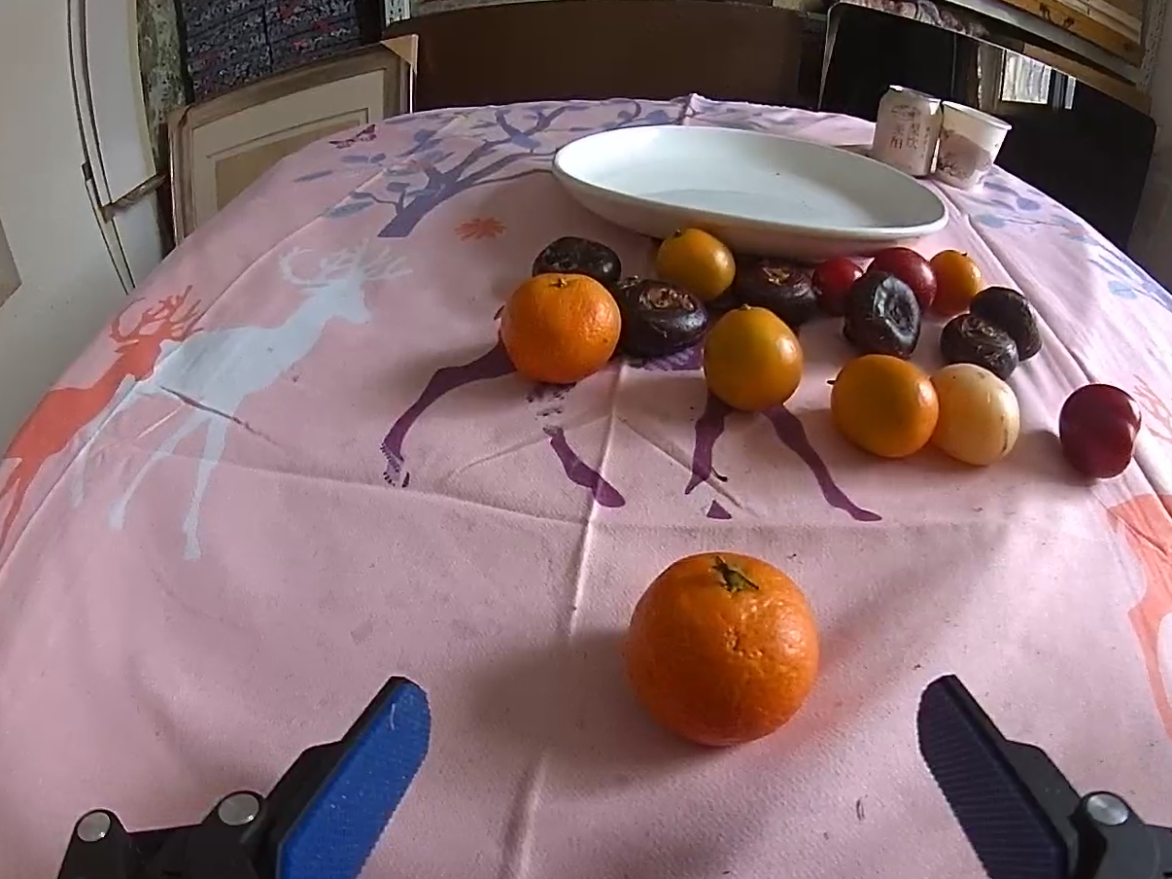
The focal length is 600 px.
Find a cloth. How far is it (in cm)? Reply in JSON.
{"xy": [195, 656], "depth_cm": 13.7}
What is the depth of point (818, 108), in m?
1.02
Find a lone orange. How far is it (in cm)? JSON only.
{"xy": [722, 649], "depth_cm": 12.1}
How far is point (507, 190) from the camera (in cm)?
37.5
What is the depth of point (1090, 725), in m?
0.14
